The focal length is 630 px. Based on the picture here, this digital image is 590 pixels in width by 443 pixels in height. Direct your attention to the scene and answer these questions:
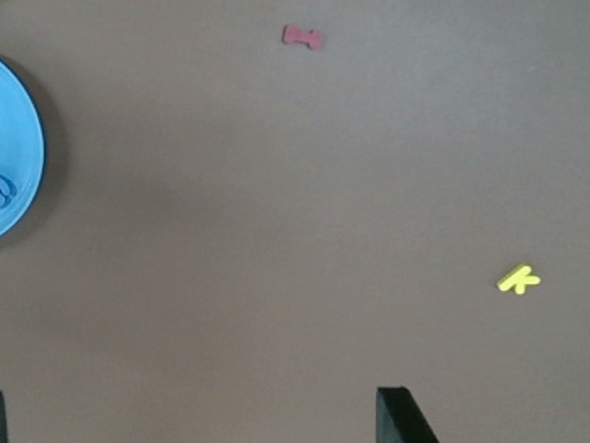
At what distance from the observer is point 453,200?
59.6 cm

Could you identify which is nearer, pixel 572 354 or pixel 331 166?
pixel 331 166

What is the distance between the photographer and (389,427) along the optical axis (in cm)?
14.1

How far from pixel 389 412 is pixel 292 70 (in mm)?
456

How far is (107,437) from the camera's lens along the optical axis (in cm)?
64.5

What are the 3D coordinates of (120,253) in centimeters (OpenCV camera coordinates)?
(-16.8, 3.1, 59.7)

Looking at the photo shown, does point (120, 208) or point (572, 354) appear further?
point (572, 354)

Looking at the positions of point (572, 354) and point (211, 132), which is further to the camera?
point (572, 354)

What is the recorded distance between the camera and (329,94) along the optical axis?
56.7 centimetres

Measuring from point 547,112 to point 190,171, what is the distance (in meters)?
0.33

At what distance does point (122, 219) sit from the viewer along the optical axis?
58.9 centimetres

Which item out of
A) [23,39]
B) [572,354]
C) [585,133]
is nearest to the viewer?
[23,39]

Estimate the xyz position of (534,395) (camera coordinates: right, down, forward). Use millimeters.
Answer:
(230, 167, 646)

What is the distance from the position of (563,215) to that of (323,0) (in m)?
0.29

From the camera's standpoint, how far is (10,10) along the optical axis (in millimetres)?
536

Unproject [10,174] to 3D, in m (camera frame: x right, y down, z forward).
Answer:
(-0.268, -0.044, 0.568)

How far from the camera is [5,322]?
611mm

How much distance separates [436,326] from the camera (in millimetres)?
626

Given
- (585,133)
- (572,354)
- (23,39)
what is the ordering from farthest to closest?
(572,354) → (585,133) → (23,39)

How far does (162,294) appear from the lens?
60.9cm

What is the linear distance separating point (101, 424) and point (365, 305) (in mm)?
294

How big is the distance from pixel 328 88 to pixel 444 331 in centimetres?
25.9

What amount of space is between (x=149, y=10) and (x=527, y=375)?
498 mm
